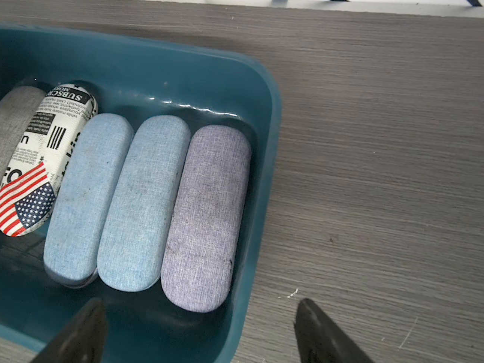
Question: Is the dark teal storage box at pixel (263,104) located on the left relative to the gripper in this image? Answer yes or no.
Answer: No.

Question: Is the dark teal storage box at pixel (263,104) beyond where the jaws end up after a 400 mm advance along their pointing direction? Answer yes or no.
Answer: No.

